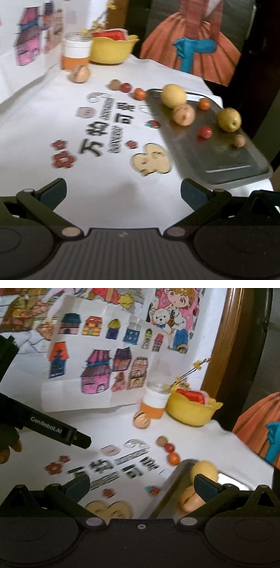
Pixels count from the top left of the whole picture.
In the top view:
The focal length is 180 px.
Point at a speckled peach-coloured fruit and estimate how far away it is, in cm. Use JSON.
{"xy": [183, 114], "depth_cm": 32.8}
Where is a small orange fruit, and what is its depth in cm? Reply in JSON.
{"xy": [203, 103], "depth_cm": 41.0}
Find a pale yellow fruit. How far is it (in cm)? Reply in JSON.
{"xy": [173, 96], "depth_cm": 36.5}
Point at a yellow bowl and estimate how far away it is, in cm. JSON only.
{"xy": [111, 50], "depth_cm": 50.6}
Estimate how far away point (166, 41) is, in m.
0.845
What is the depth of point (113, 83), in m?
0.411
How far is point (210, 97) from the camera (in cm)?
48.7
